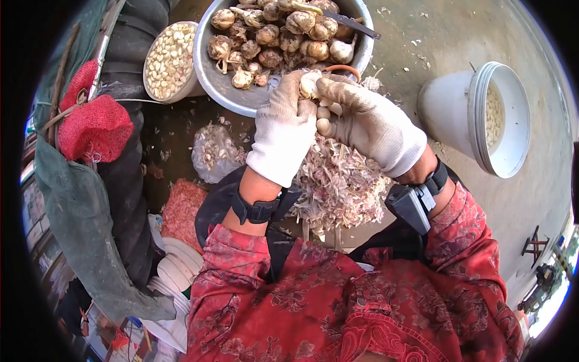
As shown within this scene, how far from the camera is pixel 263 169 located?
0.21m

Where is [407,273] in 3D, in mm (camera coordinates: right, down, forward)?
(157, 136, 225)

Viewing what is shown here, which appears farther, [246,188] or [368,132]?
[246,188]

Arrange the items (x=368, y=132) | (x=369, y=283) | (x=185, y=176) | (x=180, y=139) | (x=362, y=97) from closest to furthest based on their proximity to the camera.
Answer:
(x=362, y=97) → (x=368, y=132) → (x=369, y=283) → (x=180, y=139) → (x=185, y=176)

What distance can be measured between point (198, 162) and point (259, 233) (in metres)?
0.58

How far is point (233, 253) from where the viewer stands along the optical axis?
235 millimetres

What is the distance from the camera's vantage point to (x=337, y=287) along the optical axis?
22.2cm

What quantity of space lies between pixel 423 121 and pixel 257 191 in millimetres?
673

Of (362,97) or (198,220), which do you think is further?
(198,220)

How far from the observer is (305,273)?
0.895ft

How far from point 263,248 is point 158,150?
0.87m

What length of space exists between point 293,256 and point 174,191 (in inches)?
25.04

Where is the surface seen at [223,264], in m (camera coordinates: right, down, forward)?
(-0.114, 0.114, 0.227)

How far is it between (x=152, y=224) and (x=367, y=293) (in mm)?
1184

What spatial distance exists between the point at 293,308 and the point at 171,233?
0.68 m

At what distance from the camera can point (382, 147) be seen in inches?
7.40

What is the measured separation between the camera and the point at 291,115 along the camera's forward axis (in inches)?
7.40

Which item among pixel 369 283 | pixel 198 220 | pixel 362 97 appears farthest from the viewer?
pixel 198 220

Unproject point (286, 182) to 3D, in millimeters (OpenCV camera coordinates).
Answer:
(-22, -2, 230)

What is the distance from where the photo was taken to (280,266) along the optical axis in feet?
1.14

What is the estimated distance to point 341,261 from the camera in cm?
35.3

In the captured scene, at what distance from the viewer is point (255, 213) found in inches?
8.95

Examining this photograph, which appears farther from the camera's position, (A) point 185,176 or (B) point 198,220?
(A) point 185,176
